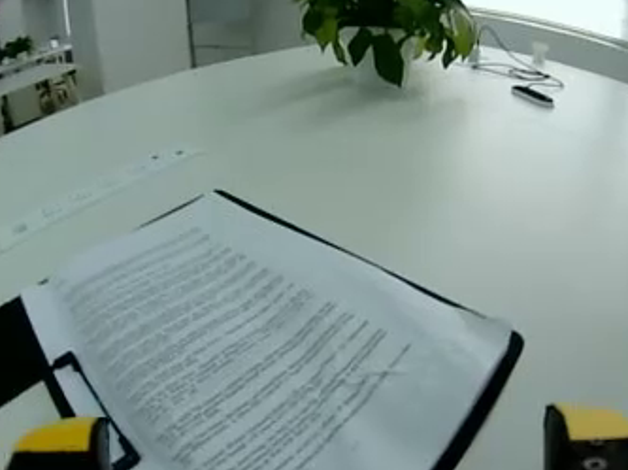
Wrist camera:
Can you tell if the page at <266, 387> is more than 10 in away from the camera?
No
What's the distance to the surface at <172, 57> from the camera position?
101.8 in
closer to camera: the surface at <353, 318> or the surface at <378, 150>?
The surface at <353, 318>
